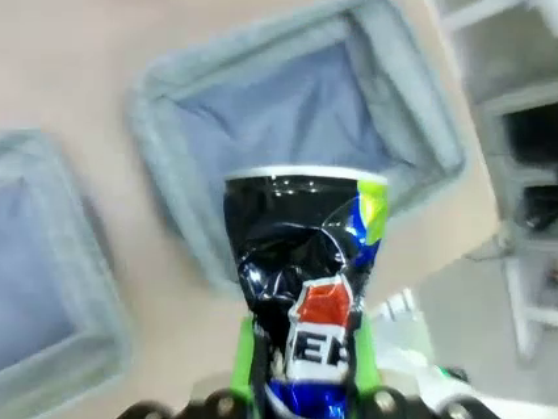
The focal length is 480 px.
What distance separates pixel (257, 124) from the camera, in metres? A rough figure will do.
Looks like 0.48 m.

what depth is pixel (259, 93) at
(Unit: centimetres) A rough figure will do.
I'd estimate 48 cm.

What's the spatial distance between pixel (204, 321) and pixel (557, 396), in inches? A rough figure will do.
approx 89 in

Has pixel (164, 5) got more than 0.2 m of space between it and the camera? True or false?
True.

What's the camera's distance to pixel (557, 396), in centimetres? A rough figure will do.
196 cm or so.

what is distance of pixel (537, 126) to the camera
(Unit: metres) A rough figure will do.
Estimated at 1.54 m.

